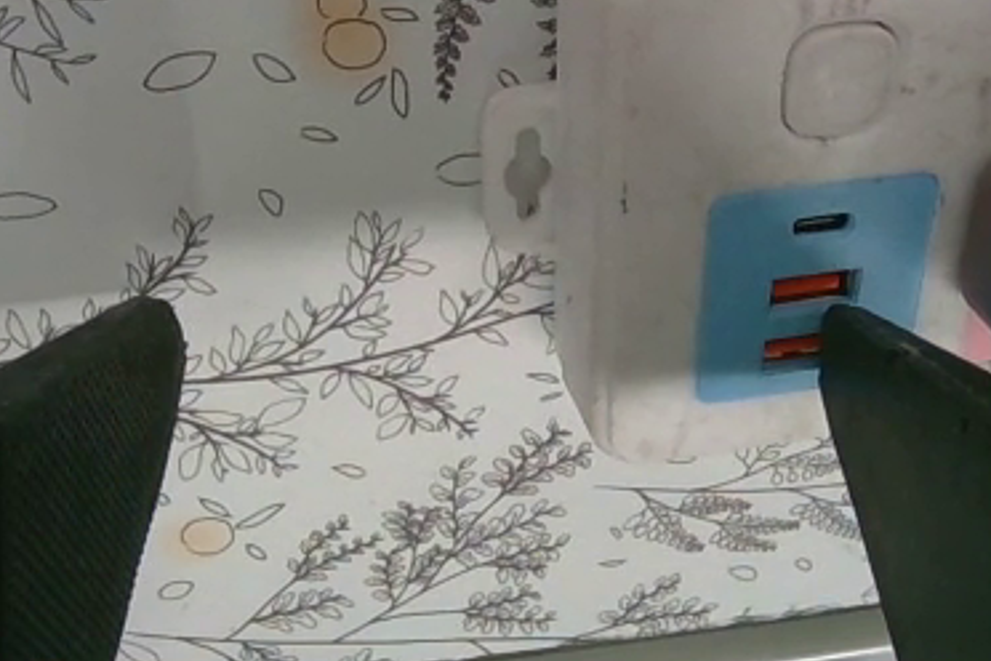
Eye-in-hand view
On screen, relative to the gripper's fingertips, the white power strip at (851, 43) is higher.
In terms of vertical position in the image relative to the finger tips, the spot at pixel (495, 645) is further down.
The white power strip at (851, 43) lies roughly 6.1 cm from the fingertips.
